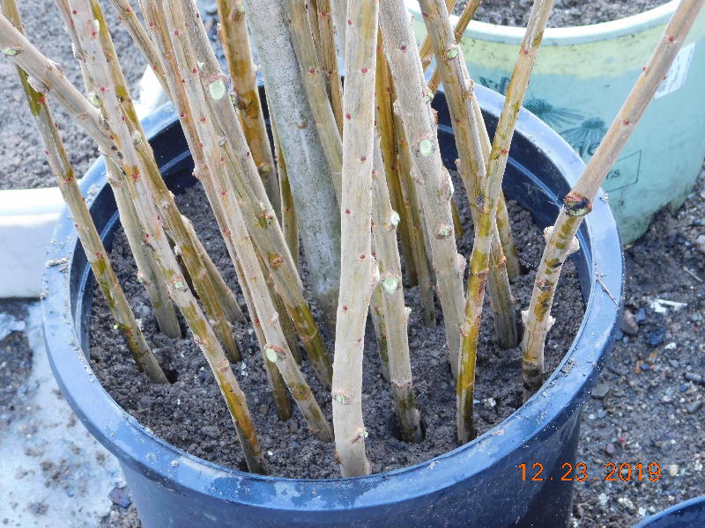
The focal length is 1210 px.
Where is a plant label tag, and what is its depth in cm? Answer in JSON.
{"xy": [677, 71], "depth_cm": 77.8}
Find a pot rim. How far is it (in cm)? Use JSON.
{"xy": [359, 487], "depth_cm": 53.7}
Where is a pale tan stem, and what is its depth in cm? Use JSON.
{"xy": [393, 301], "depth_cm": 54.9}
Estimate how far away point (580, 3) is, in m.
0.881
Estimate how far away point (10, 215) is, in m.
0.874
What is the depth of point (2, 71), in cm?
105.2
